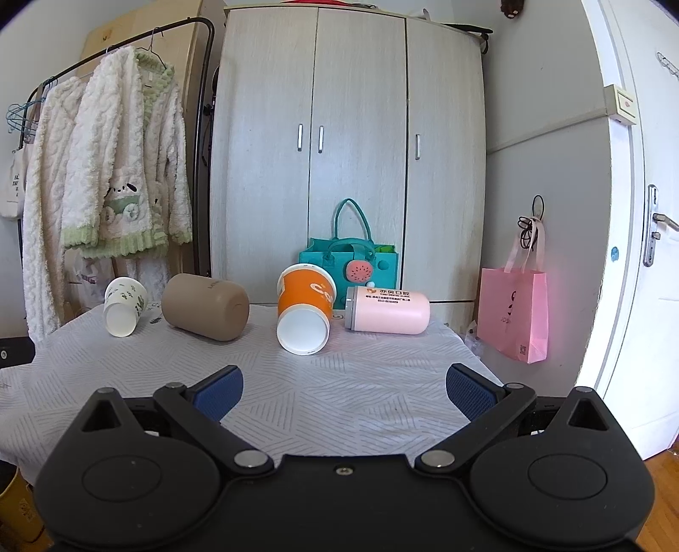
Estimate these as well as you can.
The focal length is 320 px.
- Quick check: width of the orange paper cup @ (307, 292)? [m]
- 0.063 m
- What's the minimum gripper opening that fits around the pink tumbler? [m]
- 0.057 m
- Estimate, in the real 3D scene, the distance from the grey patterned cloth @ (371, 393) to the pink tumbler @ (373, 309). [m]
- 0.143 m
- What is the longest measurement of the pink tumbler? [m]
- 0.111 m
- Distance of the orange paper cup @ (307, 292) relative to the pink bag @ (512, 301)? [m]
- 0.738 m
- Is the pink tumbler or the grey patterned cloth the nearer one?
- the grey patterned cloth
